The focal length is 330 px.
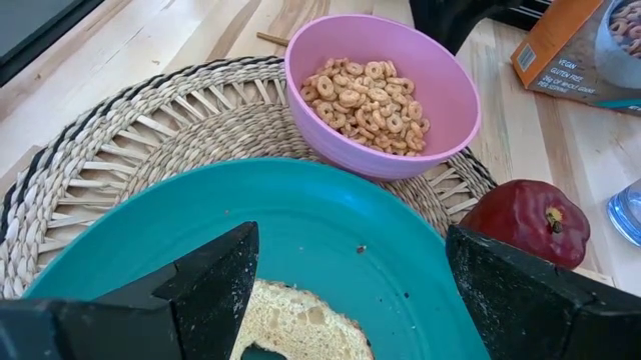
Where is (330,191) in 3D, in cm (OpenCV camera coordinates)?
(0.4, 0.7, 22.7)

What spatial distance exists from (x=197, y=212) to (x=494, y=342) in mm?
181

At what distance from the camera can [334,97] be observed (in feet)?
0.882

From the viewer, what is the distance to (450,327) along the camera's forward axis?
203 mm

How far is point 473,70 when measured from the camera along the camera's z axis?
1.325ft

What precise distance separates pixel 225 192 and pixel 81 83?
180 millimetres

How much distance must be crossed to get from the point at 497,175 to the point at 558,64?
6.49 inches

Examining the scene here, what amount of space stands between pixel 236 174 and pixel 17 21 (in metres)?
0.281

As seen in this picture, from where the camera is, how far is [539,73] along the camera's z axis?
37.5cm

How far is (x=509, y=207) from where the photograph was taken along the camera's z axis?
198 millimetres

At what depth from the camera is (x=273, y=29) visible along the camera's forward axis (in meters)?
0.370

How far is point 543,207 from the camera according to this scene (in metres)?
0.195

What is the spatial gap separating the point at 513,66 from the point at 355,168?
34.2cm

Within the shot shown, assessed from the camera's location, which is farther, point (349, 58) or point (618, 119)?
point (618, 119)

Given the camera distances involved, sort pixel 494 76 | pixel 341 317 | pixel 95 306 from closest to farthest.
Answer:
pixel 95 306 → pixel 341 317 → pixel 494 76

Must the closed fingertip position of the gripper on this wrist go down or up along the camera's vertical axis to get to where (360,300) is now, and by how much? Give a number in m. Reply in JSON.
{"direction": "down", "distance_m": 0.059}

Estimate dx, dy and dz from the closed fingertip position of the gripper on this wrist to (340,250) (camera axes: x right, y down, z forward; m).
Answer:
(0.000, 0.030, 0.118)

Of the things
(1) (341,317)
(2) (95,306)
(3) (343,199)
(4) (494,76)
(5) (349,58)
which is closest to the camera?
(2) (95,306)

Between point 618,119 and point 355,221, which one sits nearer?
point 355,221

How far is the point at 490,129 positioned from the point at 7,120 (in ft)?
1.418

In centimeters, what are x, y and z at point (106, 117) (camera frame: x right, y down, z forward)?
(-17.2, -5.0, 25.4)

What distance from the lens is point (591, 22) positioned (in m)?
0.325

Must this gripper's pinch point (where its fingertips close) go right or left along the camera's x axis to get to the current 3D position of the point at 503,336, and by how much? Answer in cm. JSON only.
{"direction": "right", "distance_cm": 3.3}

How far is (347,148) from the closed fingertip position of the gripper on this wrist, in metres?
0.101

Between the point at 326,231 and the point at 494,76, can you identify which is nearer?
the point at 326,231

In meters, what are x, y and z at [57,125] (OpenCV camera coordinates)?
(-0.207, -0.043, 0.249)

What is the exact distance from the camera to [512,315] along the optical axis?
0.075m
